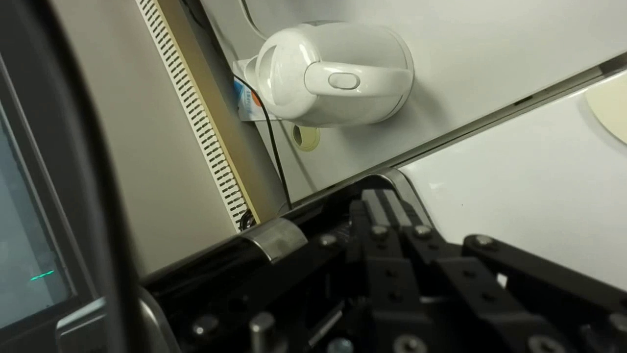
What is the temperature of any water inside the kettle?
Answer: The temperature of any water in the kettle cannot be determined from the photo.
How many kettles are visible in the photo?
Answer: There is one kettle visible.
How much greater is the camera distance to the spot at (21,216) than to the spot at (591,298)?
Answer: About 15.4 inches.
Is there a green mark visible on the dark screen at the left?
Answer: Yes, there is.
